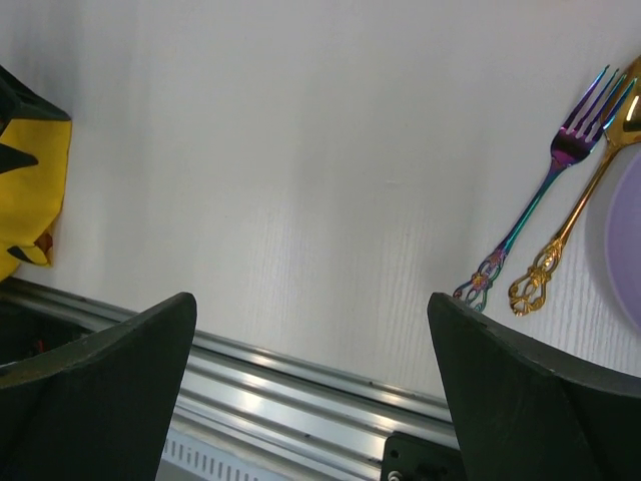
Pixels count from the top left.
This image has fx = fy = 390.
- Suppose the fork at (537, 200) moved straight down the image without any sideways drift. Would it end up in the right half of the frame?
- yes
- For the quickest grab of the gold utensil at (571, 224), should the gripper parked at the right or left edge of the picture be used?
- right
